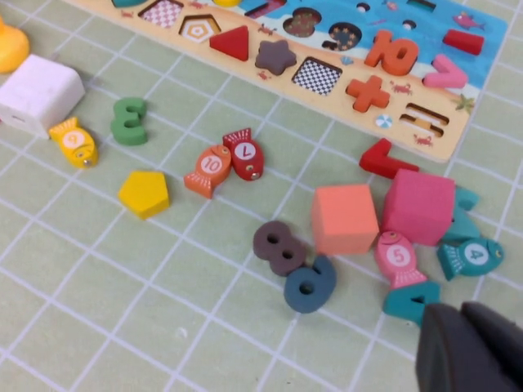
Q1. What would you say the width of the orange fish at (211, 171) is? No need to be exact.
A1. Something like 2 cm.

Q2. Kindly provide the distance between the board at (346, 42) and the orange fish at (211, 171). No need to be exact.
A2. Looks like 17 cm.

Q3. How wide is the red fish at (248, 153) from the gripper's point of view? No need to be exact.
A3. The red fish at (248, 153): about 2 cm.

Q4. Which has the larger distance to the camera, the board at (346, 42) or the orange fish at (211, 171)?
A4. The board lies farther out.

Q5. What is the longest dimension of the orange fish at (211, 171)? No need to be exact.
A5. close to 4 cm

